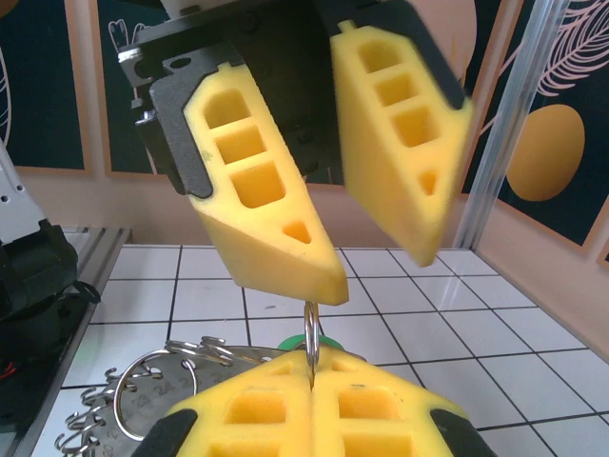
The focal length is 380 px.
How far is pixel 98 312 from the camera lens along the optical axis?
0.491 metres

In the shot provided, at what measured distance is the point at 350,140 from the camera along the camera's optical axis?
11.7 centimetres

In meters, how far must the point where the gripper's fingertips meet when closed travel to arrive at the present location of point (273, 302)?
0.474

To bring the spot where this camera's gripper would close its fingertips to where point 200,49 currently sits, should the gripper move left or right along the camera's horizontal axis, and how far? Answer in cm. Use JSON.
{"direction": "left", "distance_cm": 3.3}

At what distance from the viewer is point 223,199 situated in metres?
0.085

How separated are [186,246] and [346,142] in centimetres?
59.9

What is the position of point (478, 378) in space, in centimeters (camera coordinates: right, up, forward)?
(22.0, -18.5, 47.3)

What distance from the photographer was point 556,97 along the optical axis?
67.2cm

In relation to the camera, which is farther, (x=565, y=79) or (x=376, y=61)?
(x=565, y=79)

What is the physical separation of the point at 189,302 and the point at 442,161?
0.502m

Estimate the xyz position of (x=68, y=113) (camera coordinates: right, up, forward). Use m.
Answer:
(-0.377, 0.190, 0.596)

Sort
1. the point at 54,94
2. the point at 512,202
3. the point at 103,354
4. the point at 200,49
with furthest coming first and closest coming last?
the point at 512,202
the point at 54,94
the point at 103,354
the point at 200,49

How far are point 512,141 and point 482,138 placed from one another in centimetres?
5.6

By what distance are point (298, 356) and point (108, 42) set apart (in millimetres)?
646

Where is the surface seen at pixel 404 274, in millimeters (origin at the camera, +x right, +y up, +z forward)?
(183, -77, 685)

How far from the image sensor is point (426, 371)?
1.546 feet

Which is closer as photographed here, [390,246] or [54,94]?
[54,94]

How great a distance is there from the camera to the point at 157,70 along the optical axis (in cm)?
11.4

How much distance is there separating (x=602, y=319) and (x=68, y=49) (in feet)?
3.020

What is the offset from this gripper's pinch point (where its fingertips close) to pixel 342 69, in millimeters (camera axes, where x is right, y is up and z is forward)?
(8, 79, 10)

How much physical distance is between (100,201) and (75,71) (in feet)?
0.705

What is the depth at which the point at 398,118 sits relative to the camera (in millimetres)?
93

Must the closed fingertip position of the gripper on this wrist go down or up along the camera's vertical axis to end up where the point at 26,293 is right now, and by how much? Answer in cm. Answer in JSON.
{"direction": "down", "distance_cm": 2.2}

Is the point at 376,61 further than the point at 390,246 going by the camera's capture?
No

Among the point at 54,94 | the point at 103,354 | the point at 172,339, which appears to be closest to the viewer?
the point at 103,354

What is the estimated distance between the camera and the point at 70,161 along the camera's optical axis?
0.629 meters

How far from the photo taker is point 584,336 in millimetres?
593
